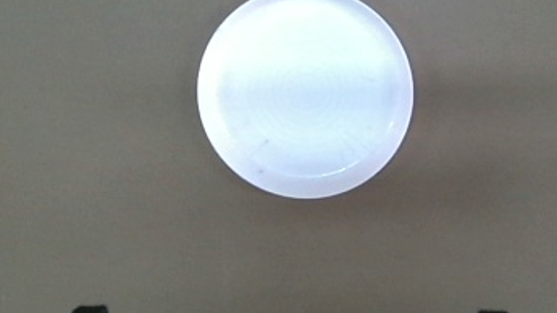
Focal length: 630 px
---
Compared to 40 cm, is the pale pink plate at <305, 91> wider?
nope
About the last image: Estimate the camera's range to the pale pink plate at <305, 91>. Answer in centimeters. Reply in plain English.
Its depth is about 54.4 cm.
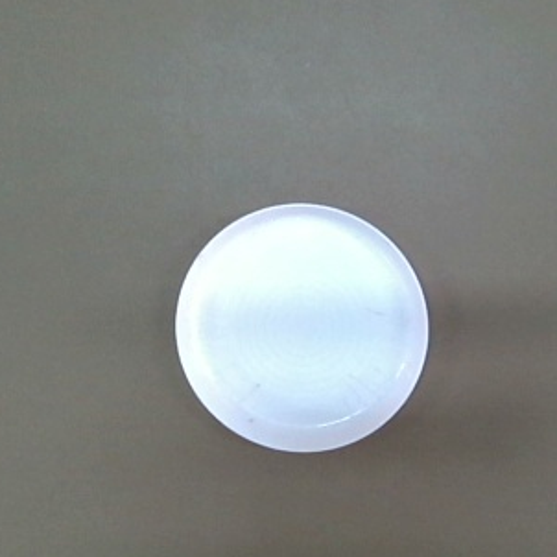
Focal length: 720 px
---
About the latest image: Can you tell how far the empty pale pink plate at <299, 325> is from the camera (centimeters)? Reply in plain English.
Roughly 53.1 cm from the viewpoint.
